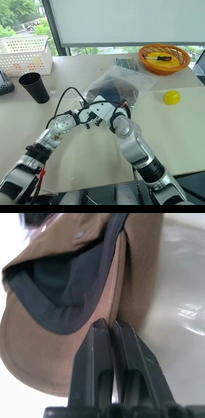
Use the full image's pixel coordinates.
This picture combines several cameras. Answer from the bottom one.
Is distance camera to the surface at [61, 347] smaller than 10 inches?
Yes.
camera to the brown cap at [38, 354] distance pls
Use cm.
About 14.1 centimetres.
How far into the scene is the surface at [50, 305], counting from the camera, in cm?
About 16.2 centimetres.
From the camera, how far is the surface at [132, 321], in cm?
About 10.5 centimetres.
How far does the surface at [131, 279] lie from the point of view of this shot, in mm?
About 99 millimetres.
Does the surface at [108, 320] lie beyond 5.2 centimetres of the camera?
Yes.
